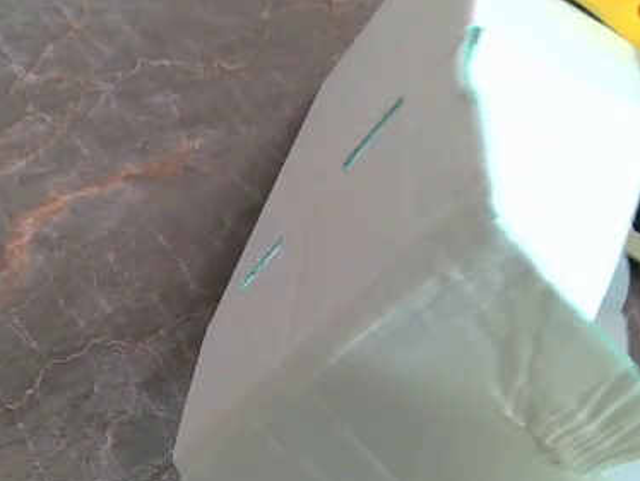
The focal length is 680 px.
Question: Range to the box seen at <428, 319>?
Answer: 0.102m

Question: What is the distance between the camera and pixel <587, 160>?
Answer: 0.119m

Question: Compute the depth of pixel <100, 480> in camera coordinates.
Answer: 0.171m

Question: Compute the depth of pixel <377, 372> in camera coordinates.
Answer: 0.109m

